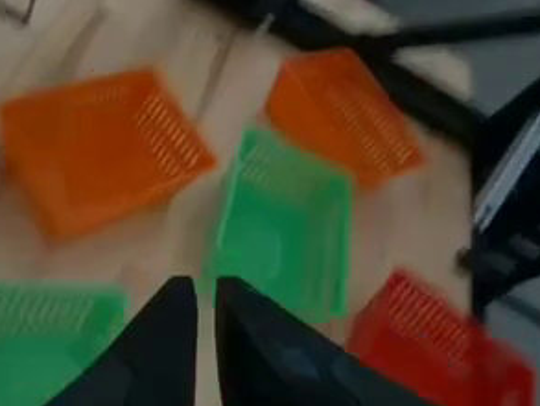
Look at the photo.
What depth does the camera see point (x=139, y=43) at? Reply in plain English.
It's 60.4 centimeters away.
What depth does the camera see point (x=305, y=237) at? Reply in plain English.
It's 57.6 centimeters away.
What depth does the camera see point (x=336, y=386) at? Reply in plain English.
It's 6.9 centimeters away.
